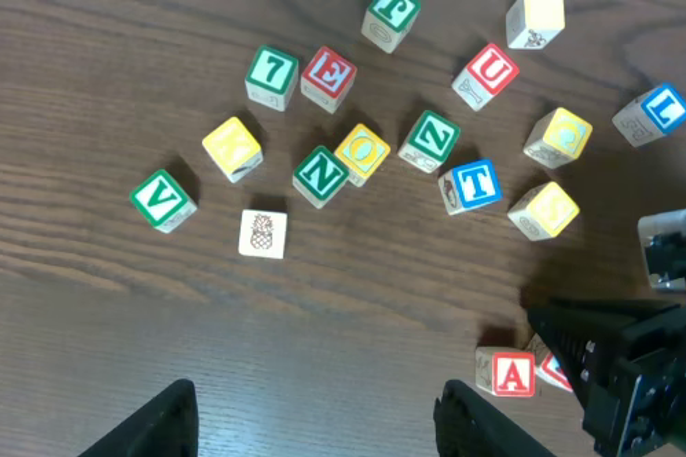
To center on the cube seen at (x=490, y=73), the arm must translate right.
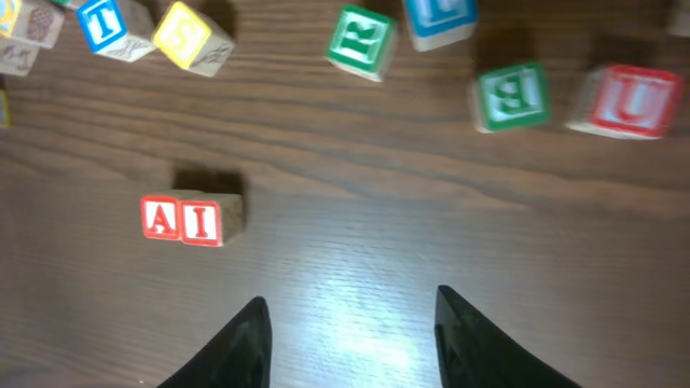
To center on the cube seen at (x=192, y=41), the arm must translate left.
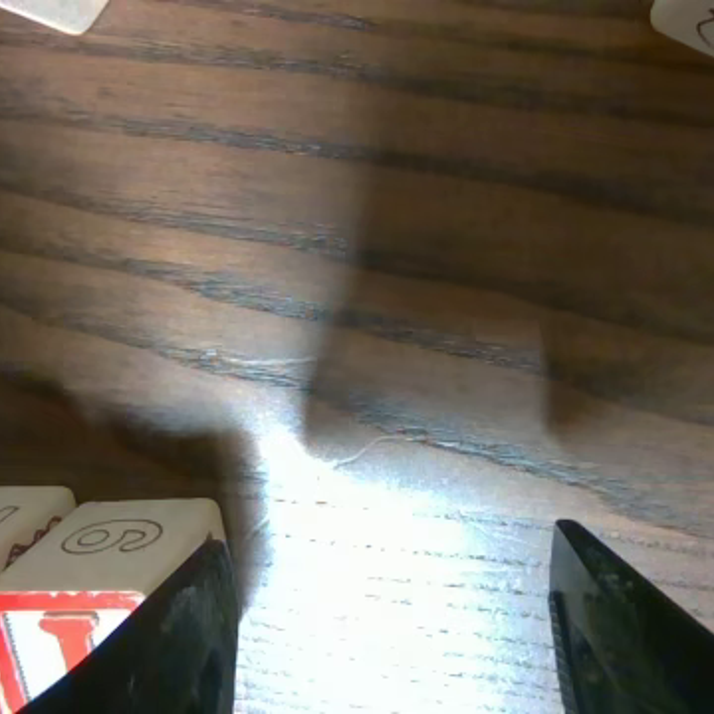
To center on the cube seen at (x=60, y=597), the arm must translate left.
